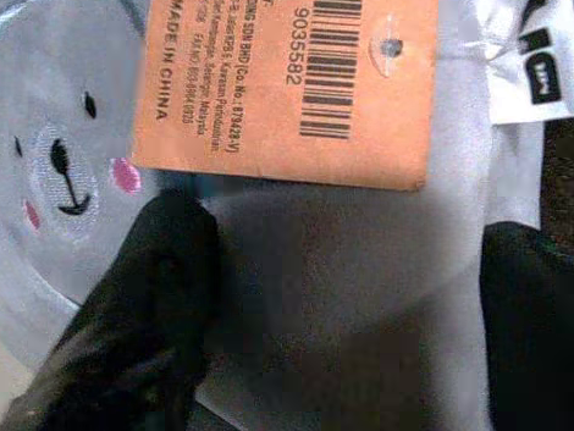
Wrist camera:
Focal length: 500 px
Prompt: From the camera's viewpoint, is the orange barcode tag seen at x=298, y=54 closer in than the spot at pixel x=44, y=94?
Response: yes

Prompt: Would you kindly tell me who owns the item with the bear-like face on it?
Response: Sorry, the photo can't show that.

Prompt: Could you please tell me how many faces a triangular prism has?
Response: A triangular prism has five faces: two triangles and three quadrilaterals.

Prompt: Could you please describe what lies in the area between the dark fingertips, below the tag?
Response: There is a smooth, greyish-white surface with darker shading towards the bottom.

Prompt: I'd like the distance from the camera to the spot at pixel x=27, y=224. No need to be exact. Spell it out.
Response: twelve centimetres

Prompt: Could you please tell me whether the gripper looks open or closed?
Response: The gripper looks open, with a wide gap between its two dark fingers.

